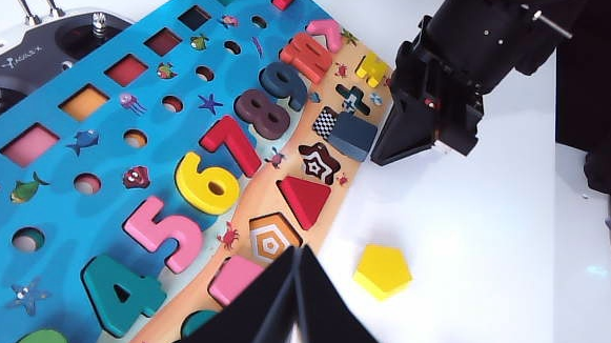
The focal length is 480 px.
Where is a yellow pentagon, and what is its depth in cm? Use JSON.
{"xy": [382, 271], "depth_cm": 30.5}
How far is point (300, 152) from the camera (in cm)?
34.6
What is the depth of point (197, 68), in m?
0.335
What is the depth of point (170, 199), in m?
0.272
